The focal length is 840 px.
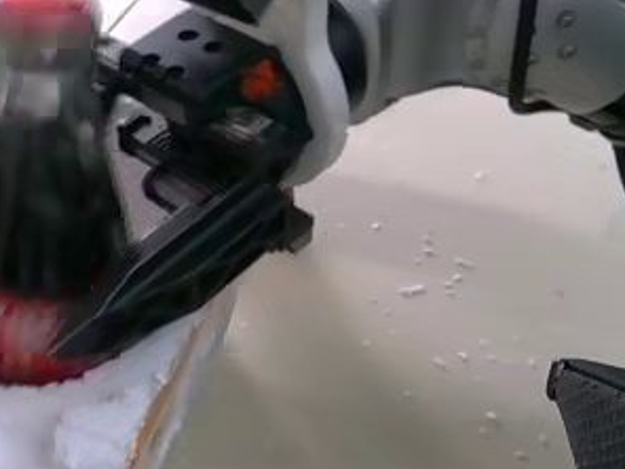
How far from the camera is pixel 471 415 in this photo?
0.36 meters

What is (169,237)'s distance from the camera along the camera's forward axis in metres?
0.22

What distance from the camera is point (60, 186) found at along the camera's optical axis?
0.20 metres

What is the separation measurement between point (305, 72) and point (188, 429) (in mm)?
148

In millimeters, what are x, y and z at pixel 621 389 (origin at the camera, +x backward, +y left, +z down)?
(-94, -33, 17)

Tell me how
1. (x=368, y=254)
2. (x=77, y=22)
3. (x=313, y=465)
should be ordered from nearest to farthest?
(x=77, y=22)
(x=313, y=465)
(x=368, y=254)

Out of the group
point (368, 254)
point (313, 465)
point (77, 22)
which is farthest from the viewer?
point (368, 254)

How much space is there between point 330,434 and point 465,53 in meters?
0.15

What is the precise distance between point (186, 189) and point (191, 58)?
38mm

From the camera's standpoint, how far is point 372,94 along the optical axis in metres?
0.29

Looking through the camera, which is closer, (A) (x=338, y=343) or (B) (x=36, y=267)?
(B) (x=36, y=267)

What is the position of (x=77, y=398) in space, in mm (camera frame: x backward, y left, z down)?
(-208, 61, 42)

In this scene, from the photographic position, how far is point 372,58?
0.943ft

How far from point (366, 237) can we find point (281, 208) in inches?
7.78

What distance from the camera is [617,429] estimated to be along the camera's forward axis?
0.304 ft

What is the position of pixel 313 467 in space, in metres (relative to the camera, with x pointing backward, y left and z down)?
(-0.319, 0.000, 0.090)

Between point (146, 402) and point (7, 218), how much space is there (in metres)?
0.06

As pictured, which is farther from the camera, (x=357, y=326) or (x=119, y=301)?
(x=357, y=326)

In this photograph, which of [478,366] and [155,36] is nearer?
[155,36]

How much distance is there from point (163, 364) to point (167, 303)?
0.02 meters

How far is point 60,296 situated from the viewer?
0.21 m

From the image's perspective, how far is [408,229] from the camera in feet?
1.48

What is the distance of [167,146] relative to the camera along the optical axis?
252 mm
